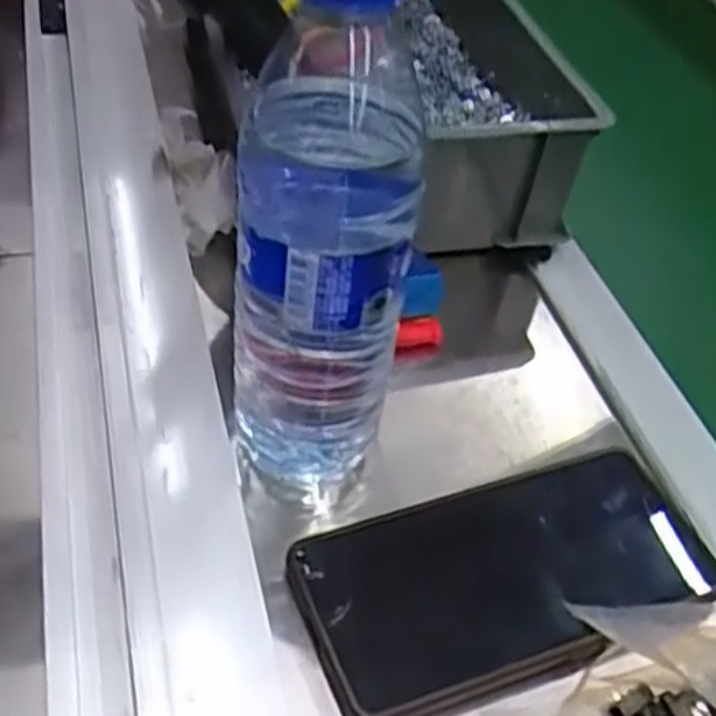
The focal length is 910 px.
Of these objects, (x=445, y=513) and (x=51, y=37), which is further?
(x=51, y=37)

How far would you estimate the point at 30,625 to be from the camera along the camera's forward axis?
19.40 inches

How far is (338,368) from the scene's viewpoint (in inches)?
14.11

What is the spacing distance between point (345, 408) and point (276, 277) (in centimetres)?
8.4

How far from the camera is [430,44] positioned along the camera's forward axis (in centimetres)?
64.7

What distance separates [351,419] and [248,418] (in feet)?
0.155

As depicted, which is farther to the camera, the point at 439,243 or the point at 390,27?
the point at 390,27

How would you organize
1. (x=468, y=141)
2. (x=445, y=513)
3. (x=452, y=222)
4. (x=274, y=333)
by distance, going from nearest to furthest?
(x=274, y=333) → (x=445, y=513) → (x=468, y=141) → (x=452, y=222)

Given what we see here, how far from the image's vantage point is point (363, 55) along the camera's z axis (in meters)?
0.293

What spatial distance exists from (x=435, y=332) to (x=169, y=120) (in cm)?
20.2

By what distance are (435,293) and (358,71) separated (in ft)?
0.597

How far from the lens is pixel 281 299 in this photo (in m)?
0.323

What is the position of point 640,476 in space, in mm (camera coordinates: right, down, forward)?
(124, 52, 404)

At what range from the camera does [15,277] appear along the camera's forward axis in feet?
1.585

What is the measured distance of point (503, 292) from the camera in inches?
21.51

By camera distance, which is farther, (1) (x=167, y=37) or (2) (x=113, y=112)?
(2) (x=113, y=112)

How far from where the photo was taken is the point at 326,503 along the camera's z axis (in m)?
0.396

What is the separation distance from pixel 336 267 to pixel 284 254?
19 mm

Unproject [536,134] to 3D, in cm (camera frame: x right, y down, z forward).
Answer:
(9.4, -11.7, 47.9)

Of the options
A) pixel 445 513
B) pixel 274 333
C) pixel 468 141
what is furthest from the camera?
pixel 468 141

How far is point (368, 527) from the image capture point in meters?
0.370

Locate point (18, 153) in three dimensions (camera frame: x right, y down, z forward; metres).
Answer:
(-0.231, -0.139, 0.606)

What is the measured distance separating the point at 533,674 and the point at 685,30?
618 millimetres
